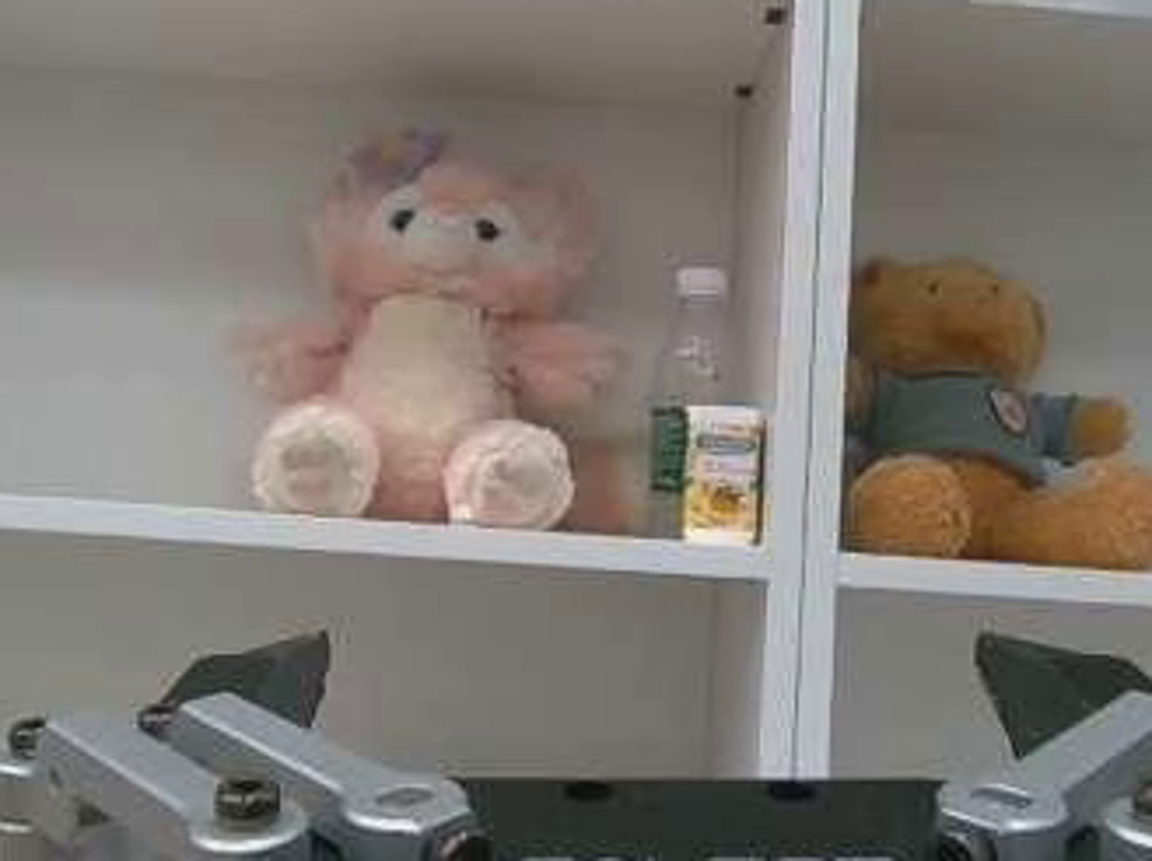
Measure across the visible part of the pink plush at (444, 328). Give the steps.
Actual span ~ 19.7 cm
Opposite edges: (304, 320), (608, 339)
Span in the image = sqrt((608 - 304)**2 + (339 - 320)**2) = 305 px
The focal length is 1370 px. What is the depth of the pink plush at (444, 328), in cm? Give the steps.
Distance = focal length * actual span / span in the image = 1370 * 19.7 / 305 = 88.5 cm
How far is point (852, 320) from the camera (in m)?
0.966
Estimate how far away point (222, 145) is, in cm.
101.7
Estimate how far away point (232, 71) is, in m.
1.002
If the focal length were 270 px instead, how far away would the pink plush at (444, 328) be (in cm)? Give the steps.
Distance = focal length * actual span / span in the image = 270 * 19.7 / 305 = 17.4 cm
